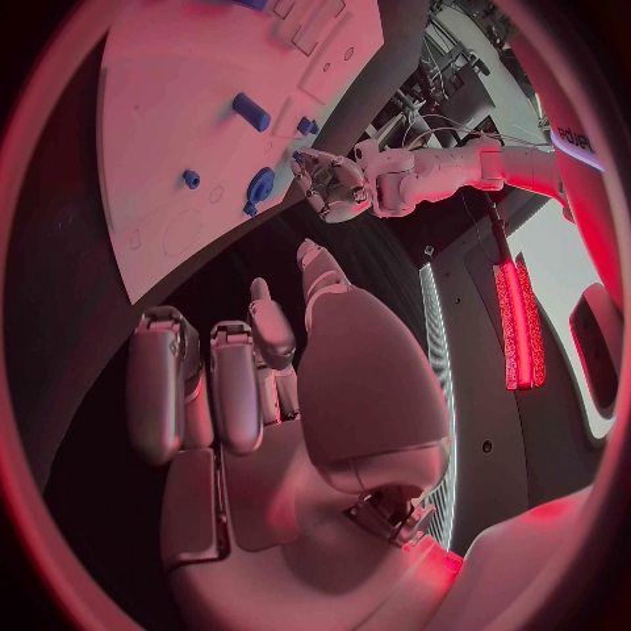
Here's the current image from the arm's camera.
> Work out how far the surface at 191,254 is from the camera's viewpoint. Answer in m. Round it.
0.24 m
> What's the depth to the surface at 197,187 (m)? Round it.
0.16 m
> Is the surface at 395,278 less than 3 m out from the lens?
yes
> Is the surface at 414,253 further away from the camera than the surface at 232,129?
yes
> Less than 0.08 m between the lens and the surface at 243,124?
no
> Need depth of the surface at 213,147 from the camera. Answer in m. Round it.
0.14 m
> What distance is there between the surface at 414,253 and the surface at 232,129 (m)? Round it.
3.68 m
